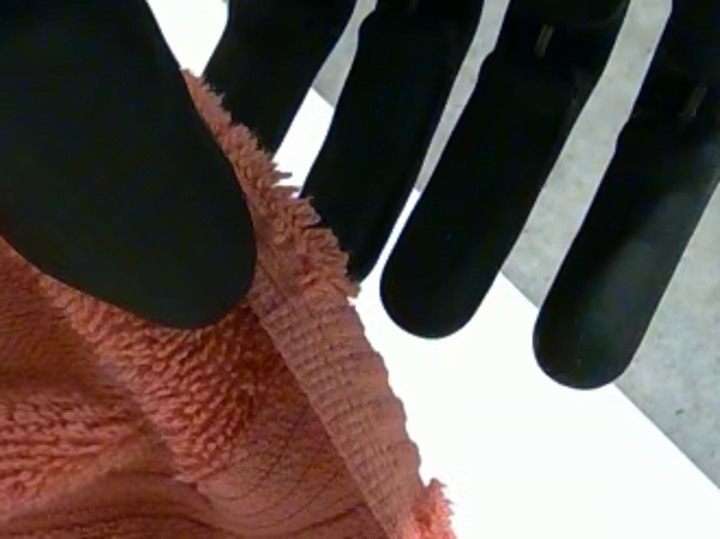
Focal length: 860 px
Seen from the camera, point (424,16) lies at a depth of 14 cm.
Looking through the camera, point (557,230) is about 62 cm away.
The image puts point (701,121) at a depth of 12 cm.
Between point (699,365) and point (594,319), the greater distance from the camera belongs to point (699,365).
